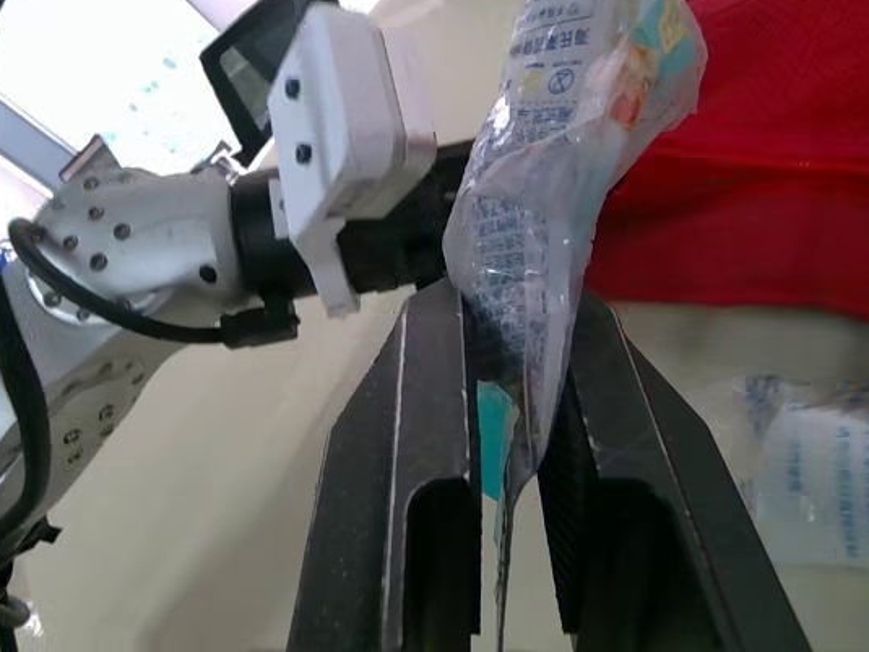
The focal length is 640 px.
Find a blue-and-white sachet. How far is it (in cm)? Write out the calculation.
Location: (842, 480)
Endpoints: (834, 389), (834, 565)
Size in pixels = 565 - 389 = 176 px
Actual size ≈ 4.3 cm
Depth = focal length × actual size / size in pixels = 640 × 4.3 / 176 = 15.6 cm
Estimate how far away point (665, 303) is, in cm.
21.4
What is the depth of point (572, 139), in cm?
7.6
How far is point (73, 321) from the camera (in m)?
0.21
